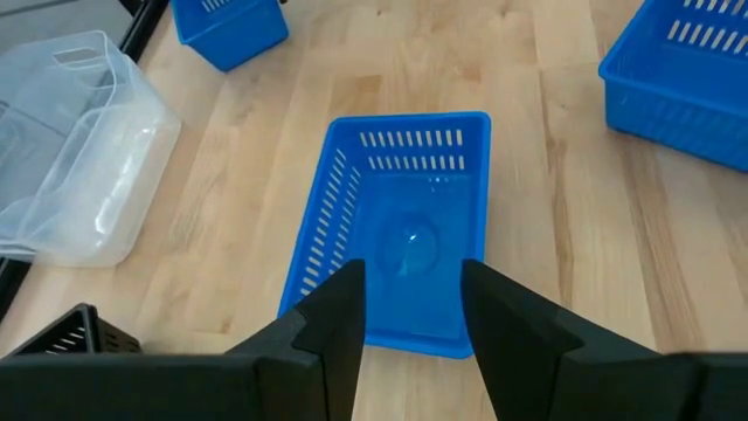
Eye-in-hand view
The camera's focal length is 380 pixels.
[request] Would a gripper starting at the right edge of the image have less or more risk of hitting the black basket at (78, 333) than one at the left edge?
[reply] less
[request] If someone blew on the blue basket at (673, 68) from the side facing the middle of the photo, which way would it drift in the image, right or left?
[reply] right
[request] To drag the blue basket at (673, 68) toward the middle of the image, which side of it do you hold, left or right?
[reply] left
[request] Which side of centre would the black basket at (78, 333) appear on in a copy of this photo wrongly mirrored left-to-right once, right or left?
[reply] right
